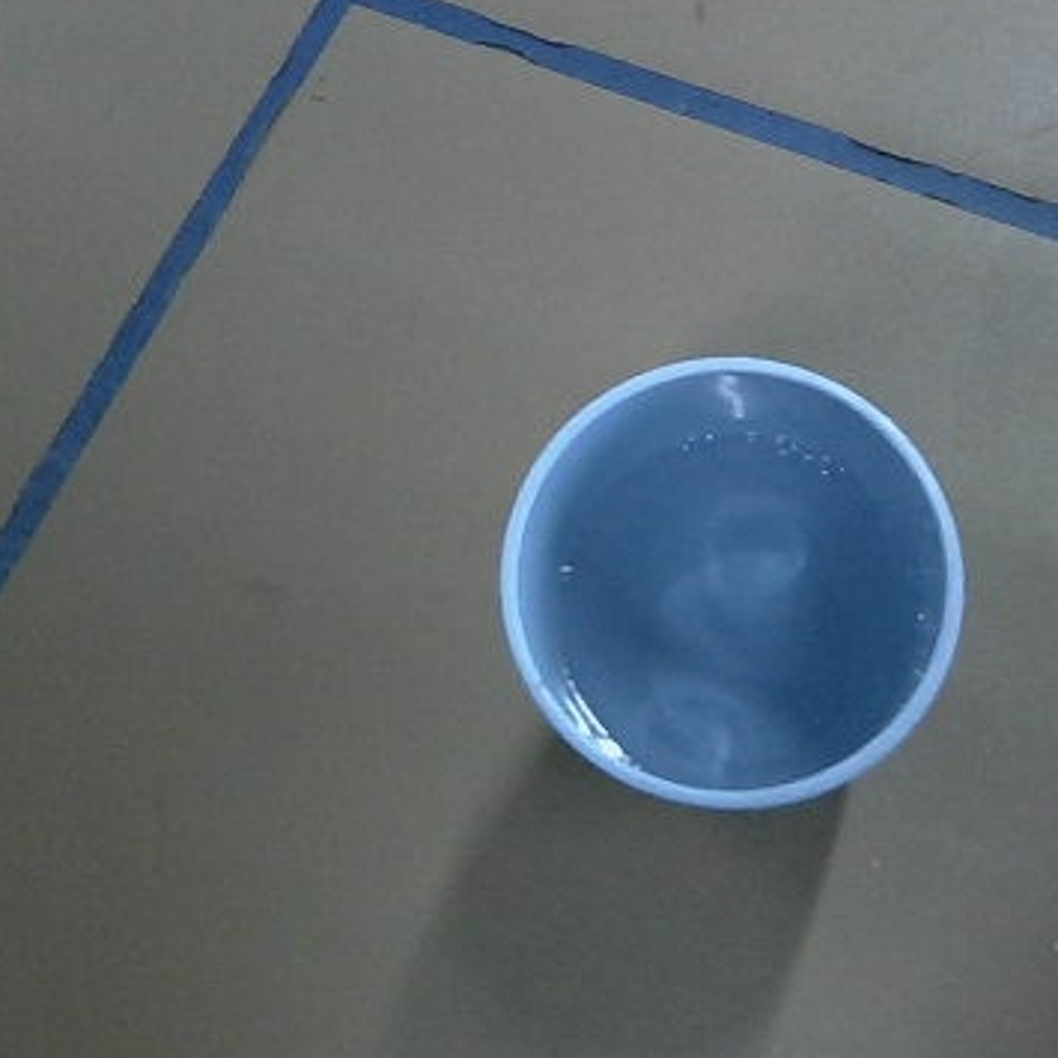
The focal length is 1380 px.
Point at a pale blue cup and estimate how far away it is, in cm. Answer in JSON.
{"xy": [734, 582], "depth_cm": 31.5}
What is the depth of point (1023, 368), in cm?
35.0
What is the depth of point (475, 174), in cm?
38.2
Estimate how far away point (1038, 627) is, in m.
0.329
